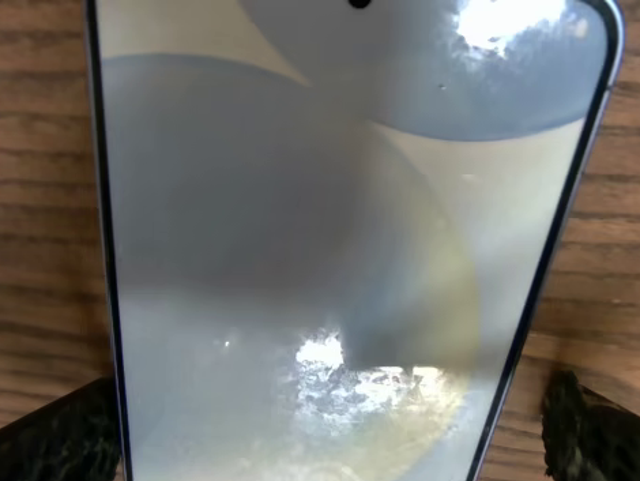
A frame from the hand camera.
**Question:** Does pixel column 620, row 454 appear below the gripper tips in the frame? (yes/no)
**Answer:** Yes

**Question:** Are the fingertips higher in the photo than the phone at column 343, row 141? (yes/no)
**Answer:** No

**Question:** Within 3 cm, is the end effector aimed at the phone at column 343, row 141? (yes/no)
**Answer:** No

